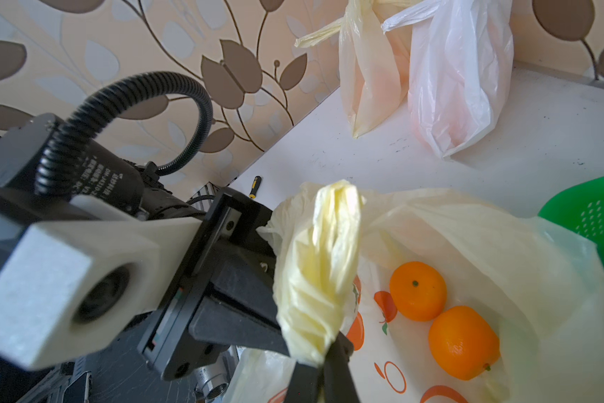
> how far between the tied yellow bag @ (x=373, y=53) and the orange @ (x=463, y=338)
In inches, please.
18.2 in
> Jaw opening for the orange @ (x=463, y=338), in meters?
0.070 m
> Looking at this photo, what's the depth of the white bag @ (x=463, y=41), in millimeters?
335 mm
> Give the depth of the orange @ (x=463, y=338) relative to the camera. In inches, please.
10.2 in
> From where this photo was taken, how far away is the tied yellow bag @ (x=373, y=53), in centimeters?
46.0 cm
